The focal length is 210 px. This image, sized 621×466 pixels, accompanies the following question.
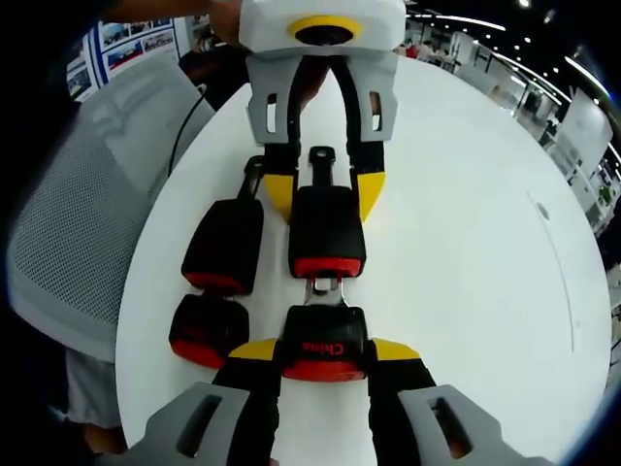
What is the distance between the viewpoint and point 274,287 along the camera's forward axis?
0.150 m

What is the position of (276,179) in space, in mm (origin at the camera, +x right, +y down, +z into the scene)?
(-30, -44, 144)

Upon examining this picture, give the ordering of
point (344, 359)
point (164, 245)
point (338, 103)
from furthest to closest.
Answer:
point (338, 103) → point (164, 245) → point (344, 359)

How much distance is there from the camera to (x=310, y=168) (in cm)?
21.6

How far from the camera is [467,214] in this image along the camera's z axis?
188 millimetres

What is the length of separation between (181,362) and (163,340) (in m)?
0.027

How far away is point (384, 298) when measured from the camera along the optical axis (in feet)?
0.478

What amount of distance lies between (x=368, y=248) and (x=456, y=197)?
0.140m

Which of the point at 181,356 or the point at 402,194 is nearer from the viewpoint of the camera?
the point at 181,356

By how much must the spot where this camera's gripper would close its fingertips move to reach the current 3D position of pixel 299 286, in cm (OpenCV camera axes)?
(-1.7, -2.7, 2.5)

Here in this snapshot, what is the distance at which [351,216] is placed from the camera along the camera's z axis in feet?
0.483

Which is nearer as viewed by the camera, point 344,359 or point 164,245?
point 344,359

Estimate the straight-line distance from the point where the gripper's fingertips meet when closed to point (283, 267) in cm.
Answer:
6.0

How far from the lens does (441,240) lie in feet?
0.561

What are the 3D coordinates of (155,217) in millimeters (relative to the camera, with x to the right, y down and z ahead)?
(-189, -26, 186)

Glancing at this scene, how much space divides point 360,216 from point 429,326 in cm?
10.5

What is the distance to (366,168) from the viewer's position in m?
0.141

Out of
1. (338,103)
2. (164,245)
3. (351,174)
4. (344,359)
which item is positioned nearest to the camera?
(344,359)

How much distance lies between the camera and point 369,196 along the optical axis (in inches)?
6.01

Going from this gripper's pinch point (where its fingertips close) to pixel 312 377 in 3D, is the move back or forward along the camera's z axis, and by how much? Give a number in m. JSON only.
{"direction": "back", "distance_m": 0.028}

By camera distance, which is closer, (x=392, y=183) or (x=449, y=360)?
(x=449, y=360)

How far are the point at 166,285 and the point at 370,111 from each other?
21.7cm

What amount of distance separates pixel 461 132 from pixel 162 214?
517 millimetres

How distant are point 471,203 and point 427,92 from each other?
1.504ft

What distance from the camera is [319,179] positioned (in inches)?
7.53

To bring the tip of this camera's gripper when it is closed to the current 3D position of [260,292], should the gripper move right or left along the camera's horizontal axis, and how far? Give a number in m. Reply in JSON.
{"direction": "left", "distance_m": 0.047}

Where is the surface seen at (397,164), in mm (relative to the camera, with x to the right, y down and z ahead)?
(97, -91, 224)
